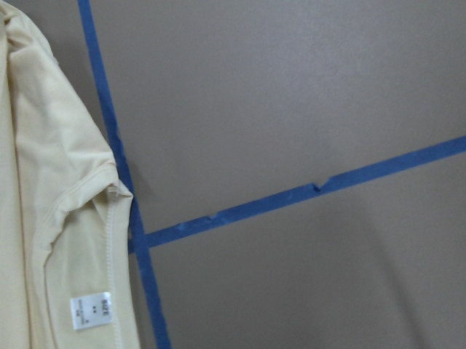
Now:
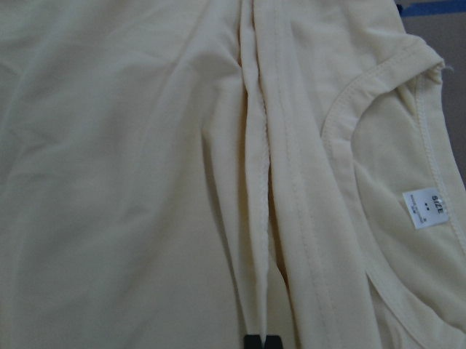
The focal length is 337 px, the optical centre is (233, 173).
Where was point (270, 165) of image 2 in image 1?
out of view
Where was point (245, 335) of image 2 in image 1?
out of view
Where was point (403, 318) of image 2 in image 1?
out of view
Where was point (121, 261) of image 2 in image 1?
out of view
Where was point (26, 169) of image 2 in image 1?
out of view
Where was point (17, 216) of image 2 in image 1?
out of view
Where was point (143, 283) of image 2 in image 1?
out of view
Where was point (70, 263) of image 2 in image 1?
out of view
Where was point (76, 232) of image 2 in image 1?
out of view
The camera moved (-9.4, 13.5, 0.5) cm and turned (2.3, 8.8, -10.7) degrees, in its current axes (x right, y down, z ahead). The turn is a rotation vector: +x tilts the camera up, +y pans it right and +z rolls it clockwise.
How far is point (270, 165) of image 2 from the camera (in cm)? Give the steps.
Match in image 1: out of view, so can't triangulate
Depth ≈ 18.2 cm
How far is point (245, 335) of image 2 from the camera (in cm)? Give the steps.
Match in image 1: out of view, so can't triangulate
Depth ≈ 15.8 cm
